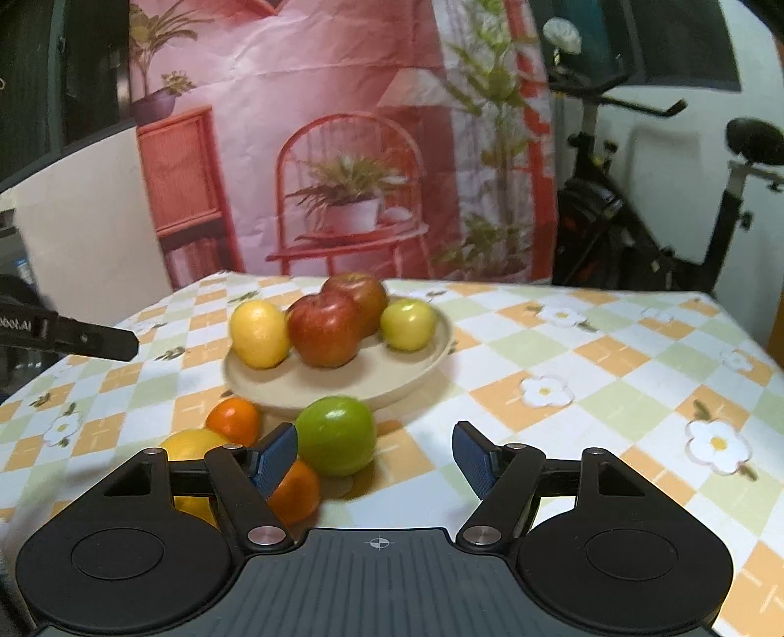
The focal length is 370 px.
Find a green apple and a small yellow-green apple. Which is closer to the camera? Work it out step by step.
Green apple: at (339, 434), depth ≈ 18.1 cm
Small yellow-green apple: at (407, 324), depth ≈ 29.5 cm
Comparison: 18.1 < 29.5
Closer to the camera: green apple
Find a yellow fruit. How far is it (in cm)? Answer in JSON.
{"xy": [192, 449], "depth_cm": 15.0}
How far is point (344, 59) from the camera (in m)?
0.740
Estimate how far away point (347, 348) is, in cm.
28.0
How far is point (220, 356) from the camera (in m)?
0.359
